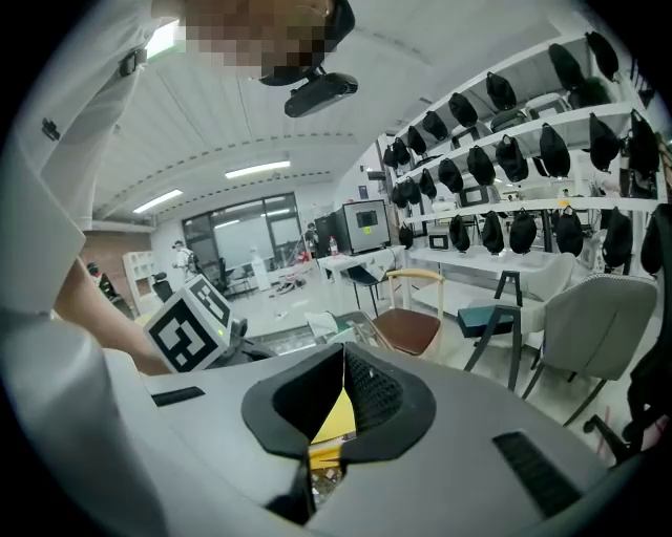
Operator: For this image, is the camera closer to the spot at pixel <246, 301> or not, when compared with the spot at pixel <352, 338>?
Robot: No.
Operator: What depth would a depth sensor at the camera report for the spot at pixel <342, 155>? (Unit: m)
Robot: About 3.24 metres.
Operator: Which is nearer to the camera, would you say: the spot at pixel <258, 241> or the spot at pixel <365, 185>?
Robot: The spot at pixel <258, 241>.
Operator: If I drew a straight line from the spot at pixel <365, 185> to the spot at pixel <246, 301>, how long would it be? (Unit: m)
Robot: About 4.80 metres.
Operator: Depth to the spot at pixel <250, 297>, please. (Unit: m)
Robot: About 3.39 metres.
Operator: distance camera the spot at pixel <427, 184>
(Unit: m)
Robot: About 1.08 metres.
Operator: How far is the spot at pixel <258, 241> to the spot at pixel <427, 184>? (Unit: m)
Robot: About 4.27 metres.
